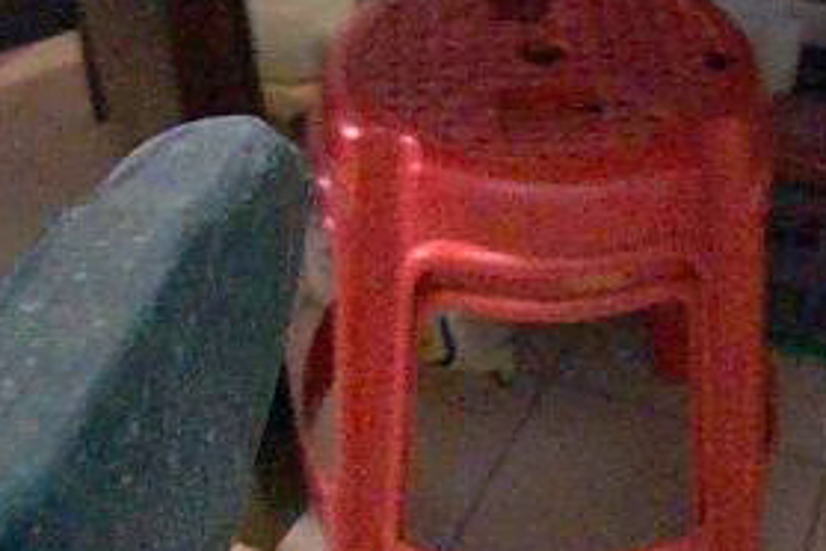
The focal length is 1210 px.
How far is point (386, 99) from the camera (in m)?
0.762
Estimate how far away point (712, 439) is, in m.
0.832
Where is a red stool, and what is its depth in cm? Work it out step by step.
Position in the image: (543, 131)
Edge pixels: (331, 309), (760, 304)
Span in the image = sqrt((760 - 331)^2 + (309 - 304)^2) = 429 px
Actual span: about 28.0 cm
Distance from the camera = focal length * actual span / span in the image = 1210 * 28.0 / 429 = 79.0 cm
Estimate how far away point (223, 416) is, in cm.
8.2
